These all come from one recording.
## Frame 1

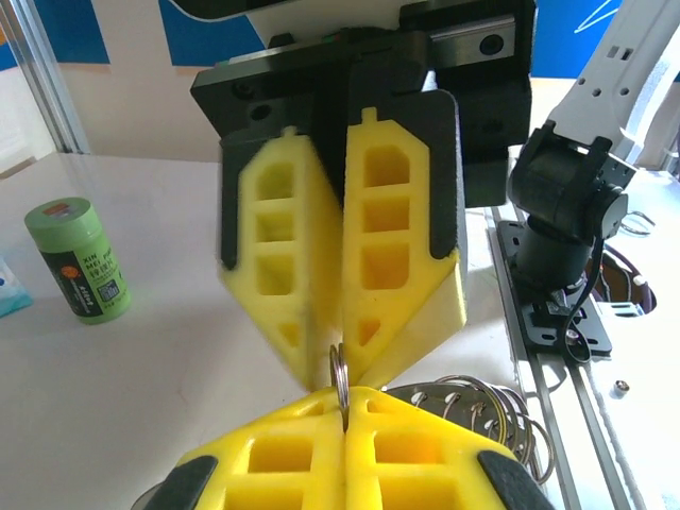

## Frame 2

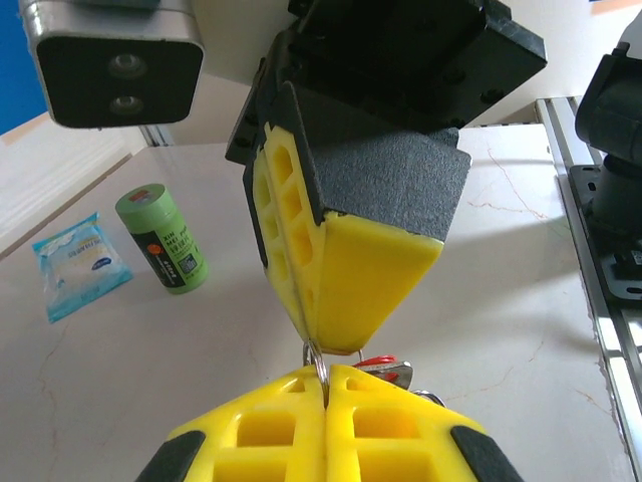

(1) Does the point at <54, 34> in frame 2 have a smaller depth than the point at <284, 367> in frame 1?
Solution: yes
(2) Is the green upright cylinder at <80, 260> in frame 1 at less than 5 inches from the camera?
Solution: no
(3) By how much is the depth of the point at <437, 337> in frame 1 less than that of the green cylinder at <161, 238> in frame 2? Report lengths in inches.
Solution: 10.7 inches
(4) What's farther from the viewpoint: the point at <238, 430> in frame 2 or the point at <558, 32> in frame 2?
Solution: the point at <558, 32> in frame 2
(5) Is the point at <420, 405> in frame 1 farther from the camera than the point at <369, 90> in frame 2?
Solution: yes
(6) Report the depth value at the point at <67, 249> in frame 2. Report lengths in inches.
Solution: about 19.6 inches
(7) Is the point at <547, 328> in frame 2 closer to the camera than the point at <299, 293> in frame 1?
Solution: no
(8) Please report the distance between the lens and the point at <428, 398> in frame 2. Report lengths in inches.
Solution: about 10.8 inches
